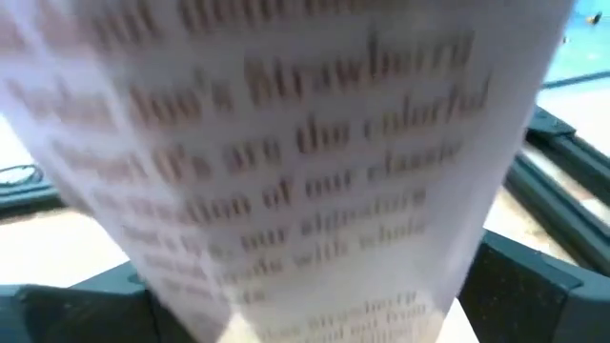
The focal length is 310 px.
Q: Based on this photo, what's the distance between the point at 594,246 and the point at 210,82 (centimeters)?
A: approx. 23.8 cm
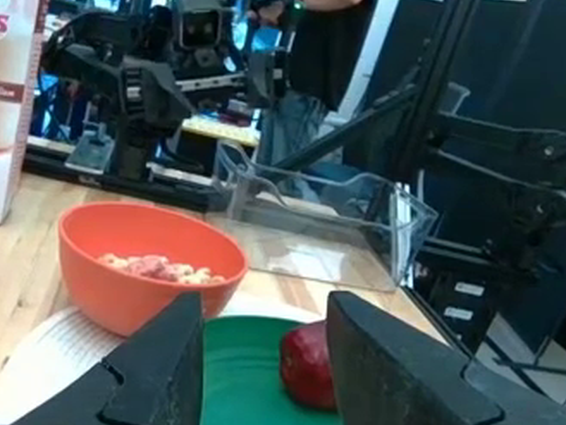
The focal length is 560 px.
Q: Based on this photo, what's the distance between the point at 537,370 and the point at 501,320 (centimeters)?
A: approx. 44.4 cm
